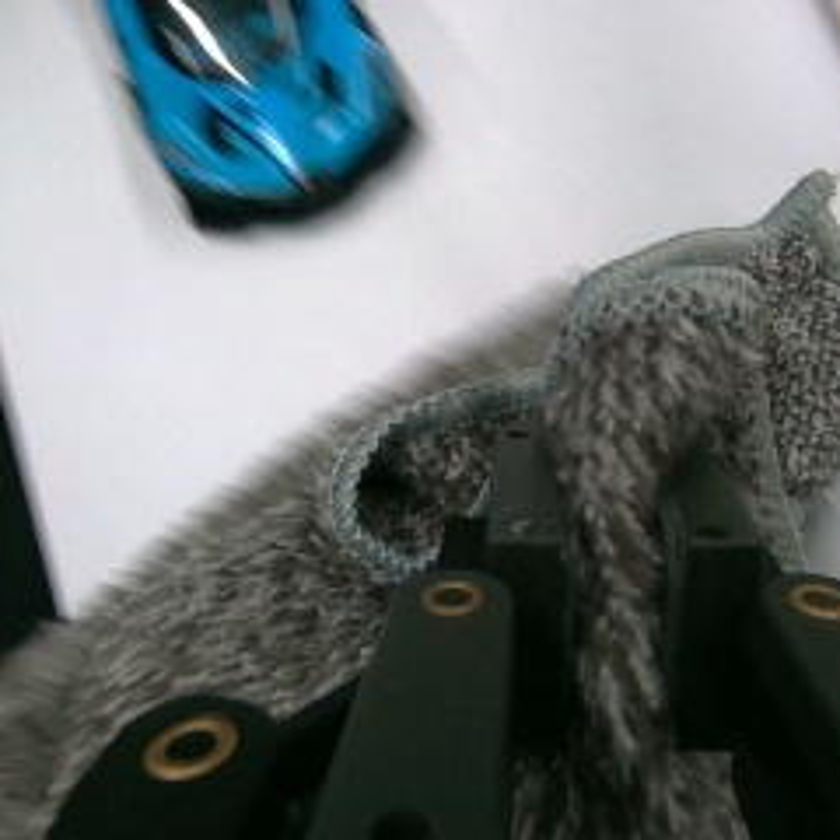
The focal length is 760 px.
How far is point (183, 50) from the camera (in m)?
0.201
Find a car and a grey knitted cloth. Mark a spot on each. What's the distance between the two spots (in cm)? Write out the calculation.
Car: at (264, 85), depth ≈ 19.8 cm
Grey knitted cloth: at (719, 344), depth ≈ 8.8 cm
Gap across the image ≈ 11.9 cm
Depth gap = 19.8 - 8.8 = 11.0 cm
Distance = √(gap across the image² + depth gap²) = √(11.9² + 11.0²) = 16.2 cm
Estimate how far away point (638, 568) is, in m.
0.081
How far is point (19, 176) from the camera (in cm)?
22.1
